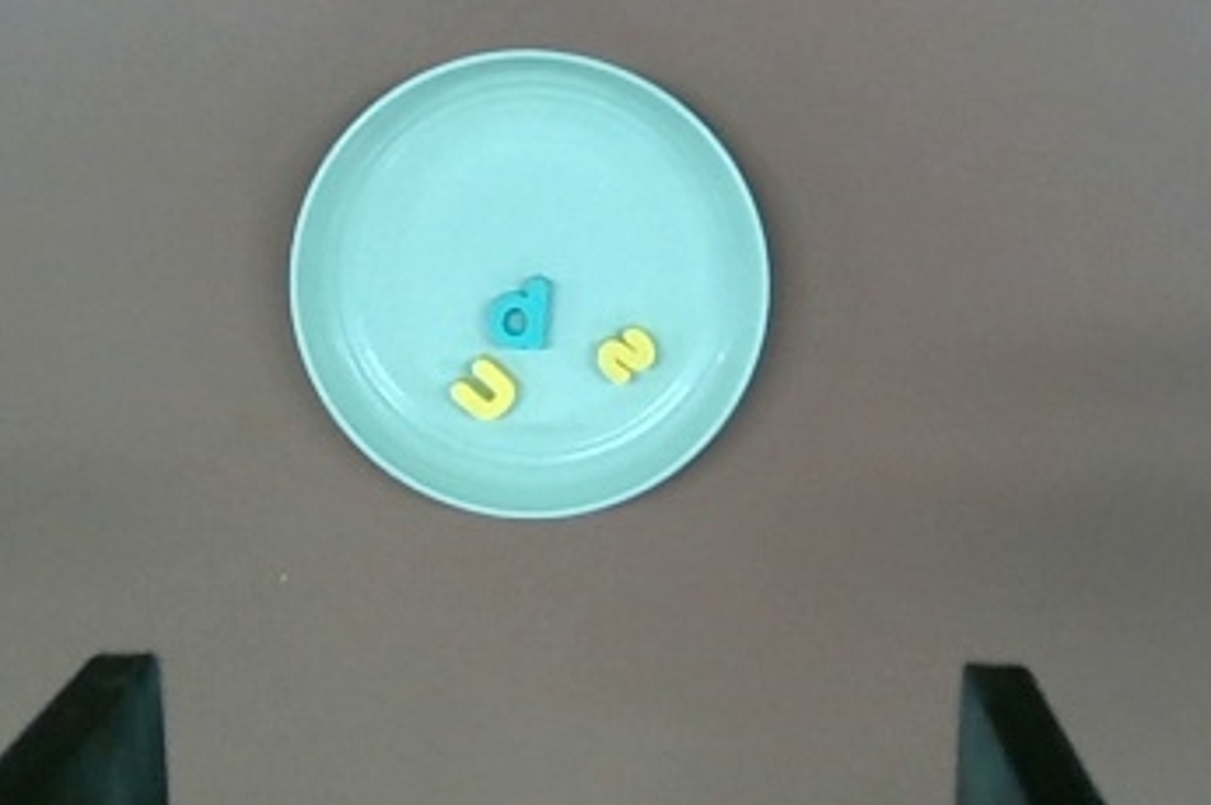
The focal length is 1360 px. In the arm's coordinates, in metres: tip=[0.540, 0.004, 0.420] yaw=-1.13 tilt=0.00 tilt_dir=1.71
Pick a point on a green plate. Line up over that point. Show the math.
Green plate: pixel (589, 145)
Where the gripper would land: (630, 229)
Gap right in the picture: about -0.016 m
Gap up in the picture: about 0.036 m
Picture right, in the arm's axes = (cos(yaw), sin(yaw)) = (cos(-1.13), sin(-1.13)) = (0.427, -0.904)
Picture up, in the arm's axes = (-sin(yaw), cos(yaw)) = (0.904, 0.427)
Move = gap right * picture right + gap up * picture up = -0.016 * (0.427, -0.904) + 0.036 * (0.904, 0.427) = (0.026, 0.030) m
Target = tip + move = (0.540, 0.004) + (0.026, 0.030) = (0.566, 0.034) m
Distance to move = sqrt(0.026^2 + 0.030^2) = 0.040 m
Lined up before moving (within 0.02 m)? 0.040 >= 0.02, so no
